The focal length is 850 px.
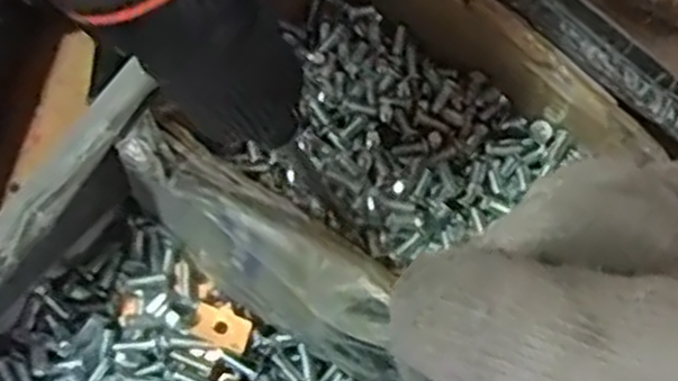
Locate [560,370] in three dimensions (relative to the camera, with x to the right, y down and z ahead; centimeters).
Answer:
(4.3, 3.5, 15.7)

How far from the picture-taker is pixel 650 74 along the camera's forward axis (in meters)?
0.247

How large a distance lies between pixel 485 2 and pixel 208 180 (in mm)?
101

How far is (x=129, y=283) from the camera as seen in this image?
0.966 feet

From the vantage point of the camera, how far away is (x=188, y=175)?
0.262 m

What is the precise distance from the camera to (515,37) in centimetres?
26.1

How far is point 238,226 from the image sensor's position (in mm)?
262

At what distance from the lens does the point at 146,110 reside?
263 mm

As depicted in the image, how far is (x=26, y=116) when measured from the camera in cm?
32.8

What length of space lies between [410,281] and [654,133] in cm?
11.9

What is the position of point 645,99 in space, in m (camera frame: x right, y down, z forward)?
(0.092, -0.027, 0.246)

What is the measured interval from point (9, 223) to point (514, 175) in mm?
155

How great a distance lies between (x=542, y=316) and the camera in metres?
0.159

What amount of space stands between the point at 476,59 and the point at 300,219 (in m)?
0.086

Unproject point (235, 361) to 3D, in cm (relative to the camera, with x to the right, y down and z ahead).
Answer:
(-3.3, 5.7, 28.1)

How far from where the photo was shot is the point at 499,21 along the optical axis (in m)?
0.263

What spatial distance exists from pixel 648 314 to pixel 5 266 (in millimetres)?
185

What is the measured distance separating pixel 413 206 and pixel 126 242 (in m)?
0.100
